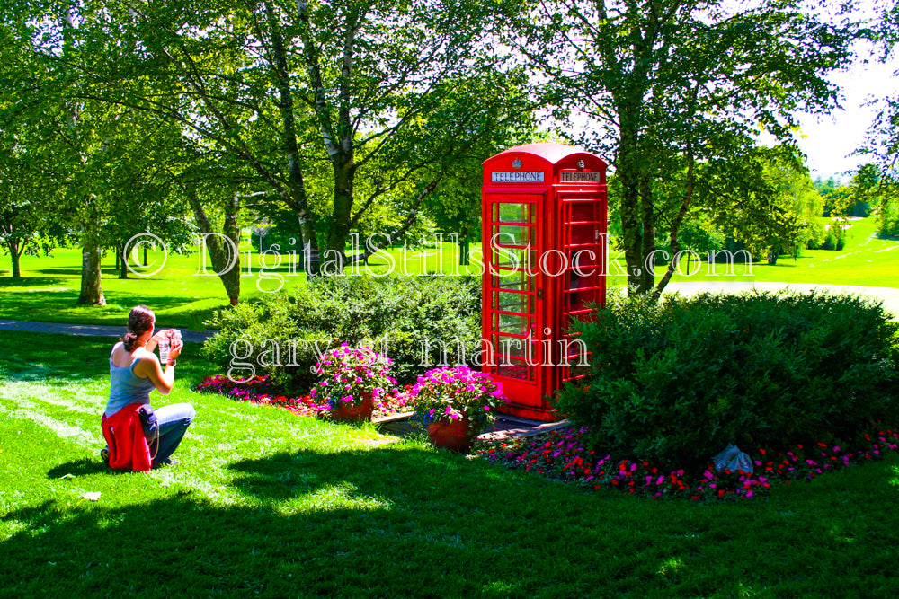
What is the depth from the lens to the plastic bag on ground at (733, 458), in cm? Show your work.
Edge pixels: (713, 459), (751, 459)
Actual size across the line of sight ≈ 35.1 cm
Apparent size = 751 − 713 = 38 px
Focal length ≈ 670 px
Distance from the camera = focal length × actual size ÷ apparent size = 670 × 35.1 ÷ 38 = 618.9 cm
